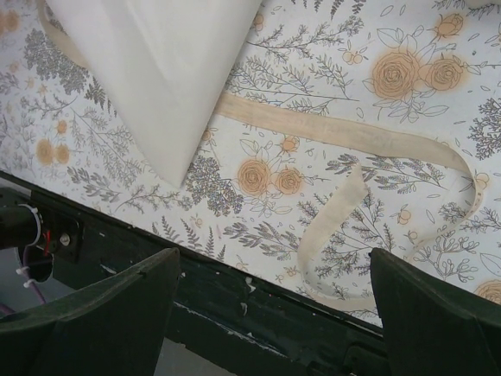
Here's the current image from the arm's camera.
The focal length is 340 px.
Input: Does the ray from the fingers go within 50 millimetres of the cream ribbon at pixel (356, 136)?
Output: no
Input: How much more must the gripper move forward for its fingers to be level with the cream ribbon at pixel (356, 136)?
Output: approximately 18.0 centimetres
